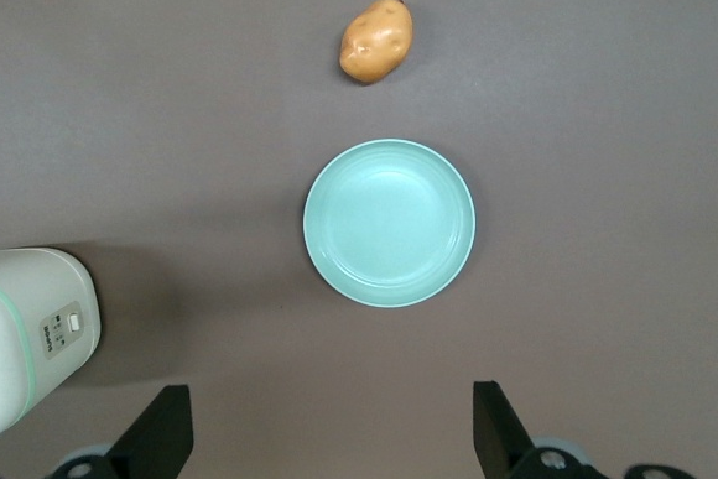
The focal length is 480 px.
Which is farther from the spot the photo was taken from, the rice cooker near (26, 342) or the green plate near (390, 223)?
green plate
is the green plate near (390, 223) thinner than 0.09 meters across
no
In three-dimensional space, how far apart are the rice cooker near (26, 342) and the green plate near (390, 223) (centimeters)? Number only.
38.9
